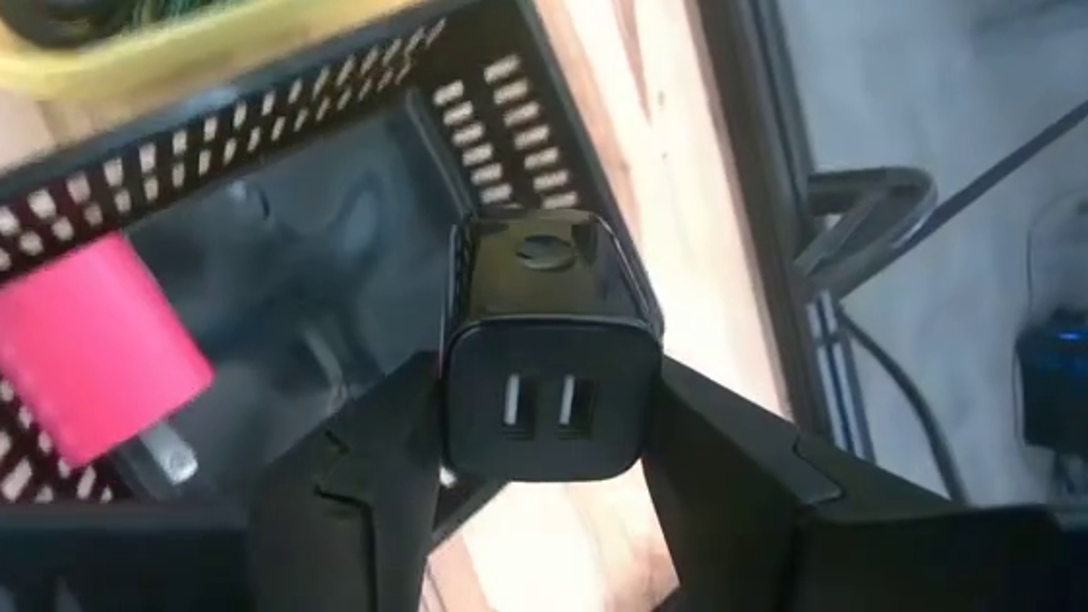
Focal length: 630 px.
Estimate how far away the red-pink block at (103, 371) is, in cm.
12.4
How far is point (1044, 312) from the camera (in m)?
2.579
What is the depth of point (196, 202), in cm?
16.8
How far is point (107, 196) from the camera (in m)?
0.130
